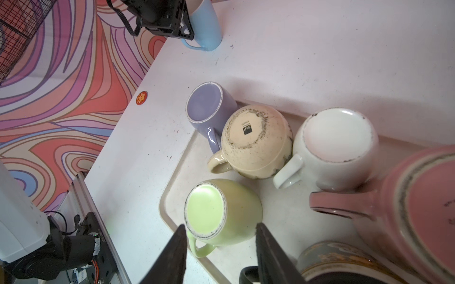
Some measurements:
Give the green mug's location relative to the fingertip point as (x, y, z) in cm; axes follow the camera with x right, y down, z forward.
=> (2.2, 2.1, 8.5)
